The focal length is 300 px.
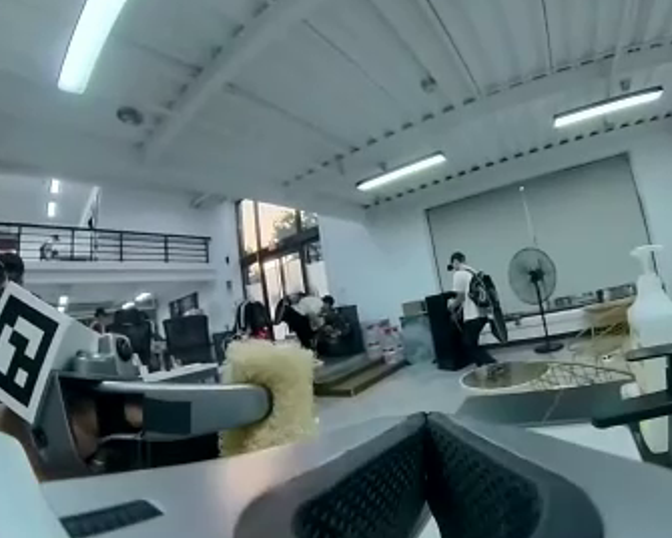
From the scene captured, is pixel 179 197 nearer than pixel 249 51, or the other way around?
pixel 249 51

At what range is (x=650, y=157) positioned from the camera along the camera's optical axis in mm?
2596

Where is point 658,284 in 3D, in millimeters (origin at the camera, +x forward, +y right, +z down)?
(265, 439, 23)

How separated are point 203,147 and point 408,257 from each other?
3350 mm

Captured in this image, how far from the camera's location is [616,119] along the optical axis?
2699 millimetres

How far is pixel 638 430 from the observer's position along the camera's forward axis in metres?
0.30

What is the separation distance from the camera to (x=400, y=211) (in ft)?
16.65

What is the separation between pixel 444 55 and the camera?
6.768ft

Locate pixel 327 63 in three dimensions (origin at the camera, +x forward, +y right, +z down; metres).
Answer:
(2.199, -0.145, -1.620)

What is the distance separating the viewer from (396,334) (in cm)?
489.0

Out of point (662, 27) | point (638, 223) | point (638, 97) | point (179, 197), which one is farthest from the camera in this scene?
point (179, 197)

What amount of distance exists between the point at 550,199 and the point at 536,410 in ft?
14.58

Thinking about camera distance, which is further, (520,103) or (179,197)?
(179,197)

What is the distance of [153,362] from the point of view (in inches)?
133.90

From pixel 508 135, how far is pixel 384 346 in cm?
375.6

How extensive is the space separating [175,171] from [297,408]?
3.82 m

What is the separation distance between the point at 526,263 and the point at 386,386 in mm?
2502

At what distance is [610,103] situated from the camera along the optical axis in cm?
190.8

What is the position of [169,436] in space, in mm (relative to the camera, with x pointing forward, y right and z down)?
(167, -103, 96)

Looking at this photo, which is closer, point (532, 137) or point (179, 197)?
point (532, 137)

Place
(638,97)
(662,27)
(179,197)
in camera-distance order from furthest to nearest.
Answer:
(179,197) > (638,97) > (662,27)

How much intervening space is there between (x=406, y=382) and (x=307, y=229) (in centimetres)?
326.2

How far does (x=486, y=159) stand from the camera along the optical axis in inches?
159.83
